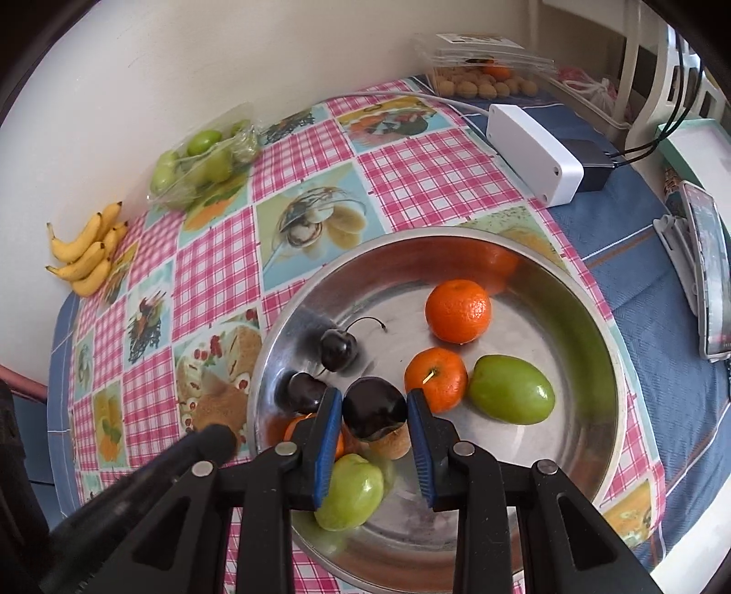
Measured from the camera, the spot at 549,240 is 18.8 cm away.
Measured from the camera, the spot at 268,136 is 33.9 cm away.
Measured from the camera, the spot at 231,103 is 29.7 cm away.
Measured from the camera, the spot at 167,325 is 25.4 cm away.
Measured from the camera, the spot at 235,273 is 25.0 cm away.
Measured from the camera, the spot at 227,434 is 11.2 cm away.
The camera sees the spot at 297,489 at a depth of 6.7 cm.
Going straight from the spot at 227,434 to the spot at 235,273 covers 18.3 cm.
